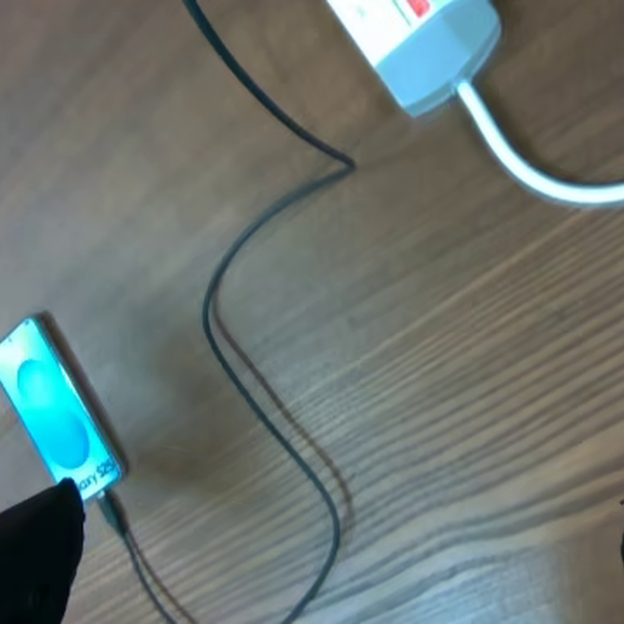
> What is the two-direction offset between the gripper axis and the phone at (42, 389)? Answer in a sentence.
It's 247 mm left and 167 mm down in the gripper's frame.
